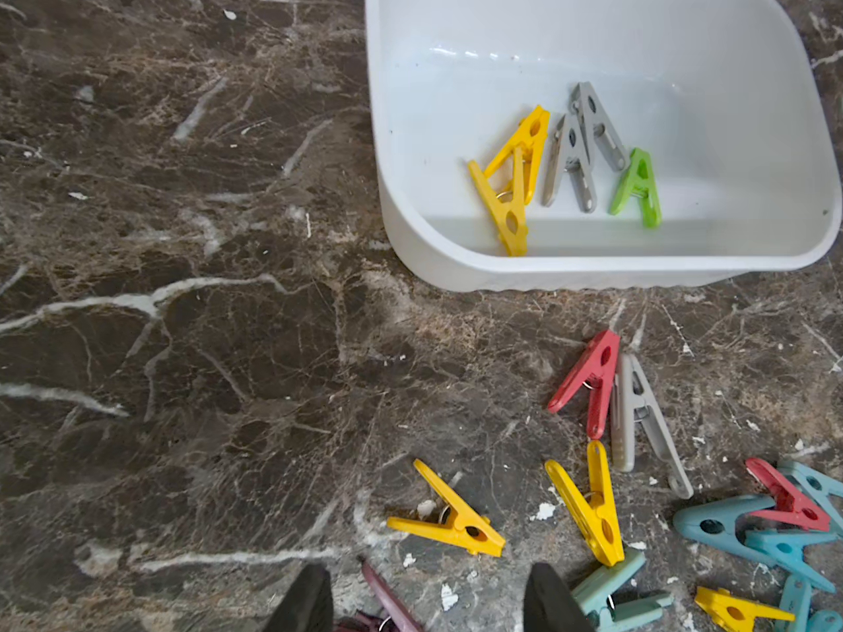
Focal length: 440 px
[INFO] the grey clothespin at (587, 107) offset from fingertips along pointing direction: 23.5 cm
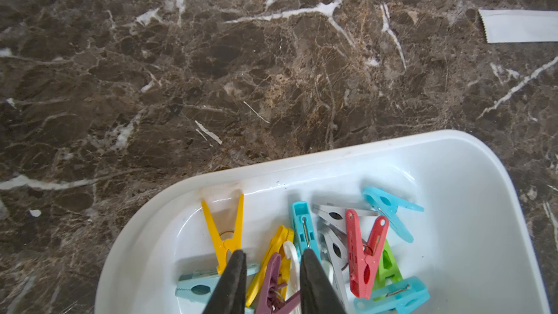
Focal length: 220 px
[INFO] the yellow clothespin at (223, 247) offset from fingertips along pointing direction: 3.4 cm
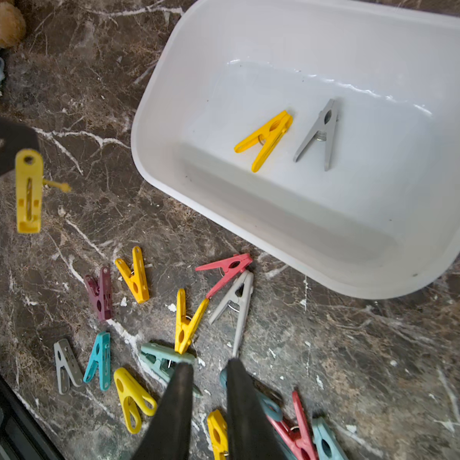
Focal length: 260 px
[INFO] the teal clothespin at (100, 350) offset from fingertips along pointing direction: 13.4 cm
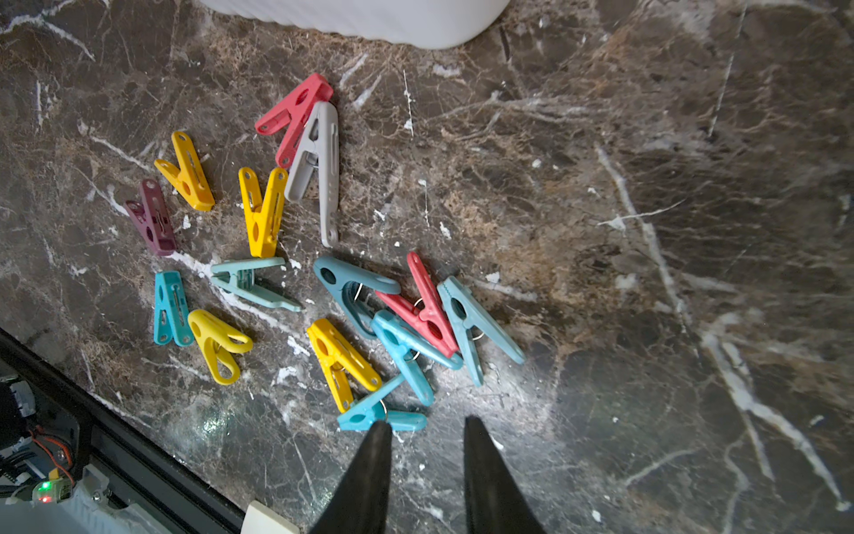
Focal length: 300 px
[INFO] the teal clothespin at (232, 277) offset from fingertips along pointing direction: 11.4 cm
